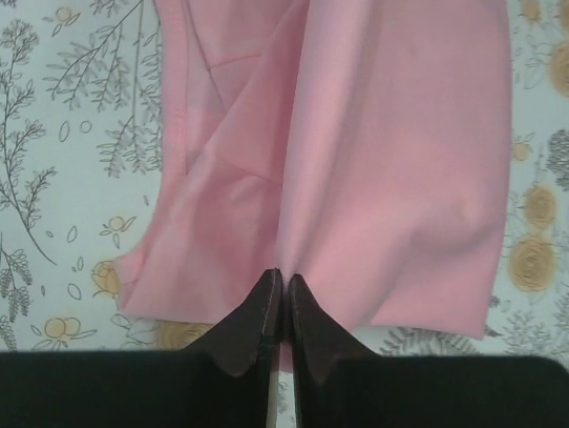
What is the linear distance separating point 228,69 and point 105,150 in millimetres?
83

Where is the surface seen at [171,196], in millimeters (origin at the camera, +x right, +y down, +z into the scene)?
(-63, -10, 232)

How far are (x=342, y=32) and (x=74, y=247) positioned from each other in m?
0.173

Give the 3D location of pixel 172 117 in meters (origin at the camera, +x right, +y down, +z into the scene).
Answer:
(-0.063, -0.054, 0.235)

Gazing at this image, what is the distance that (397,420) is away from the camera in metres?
0.029

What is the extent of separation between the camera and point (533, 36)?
29.9cm

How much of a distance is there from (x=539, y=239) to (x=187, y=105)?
25.6 centimetres

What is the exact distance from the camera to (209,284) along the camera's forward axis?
0.226 metres

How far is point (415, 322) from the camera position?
0.224 metres

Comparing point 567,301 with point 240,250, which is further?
point 567,301

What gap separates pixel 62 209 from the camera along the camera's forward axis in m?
0.221

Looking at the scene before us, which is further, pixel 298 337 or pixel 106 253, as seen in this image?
pixel 106 253

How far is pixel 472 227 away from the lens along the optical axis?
212mm

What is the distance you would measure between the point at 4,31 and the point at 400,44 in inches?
8.17

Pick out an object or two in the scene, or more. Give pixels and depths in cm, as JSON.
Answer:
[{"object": "shirt", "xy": [379, 165], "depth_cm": 19.6}]

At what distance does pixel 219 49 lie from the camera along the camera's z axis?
0.241 m

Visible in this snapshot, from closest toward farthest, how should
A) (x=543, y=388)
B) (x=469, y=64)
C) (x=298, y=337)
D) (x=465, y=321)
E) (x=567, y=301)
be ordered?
(x=543, y=388), (x=298, y=337), (x=469, y=64), (x=465, y=321), (x=567, y=301)

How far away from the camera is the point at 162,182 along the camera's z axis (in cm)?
23.3
